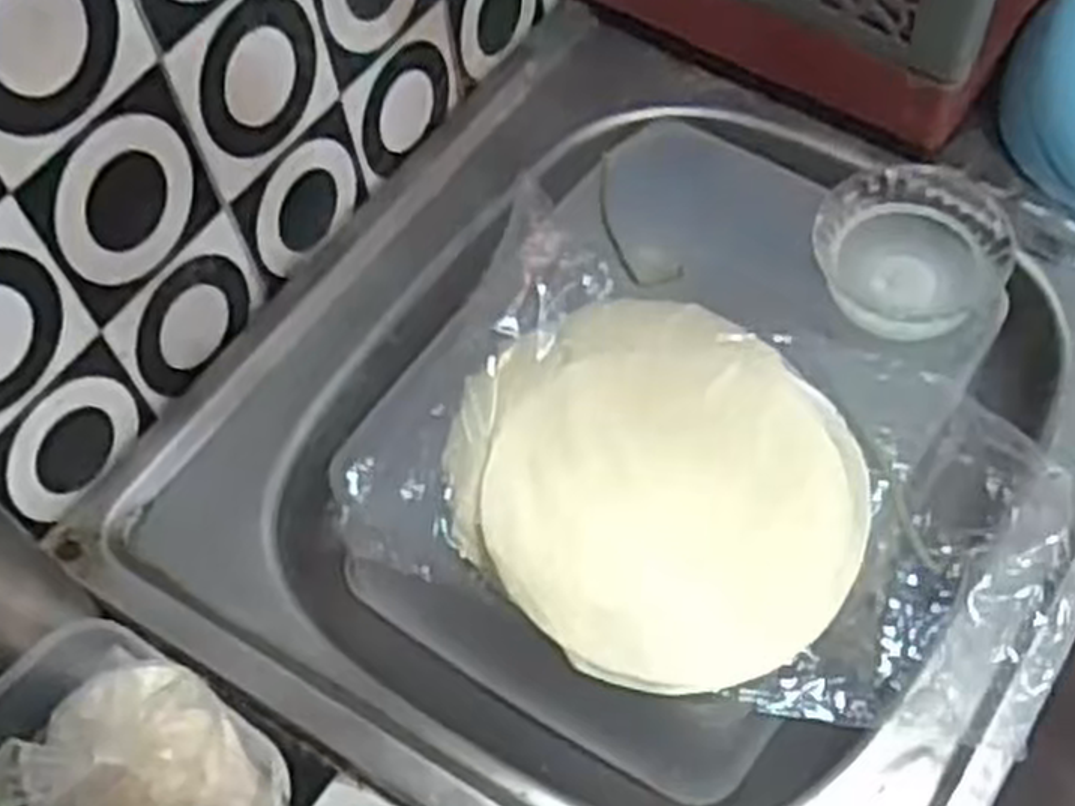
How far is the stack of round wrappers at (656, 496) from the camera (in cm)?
63.0
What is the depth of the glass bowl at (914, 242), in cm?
70.2
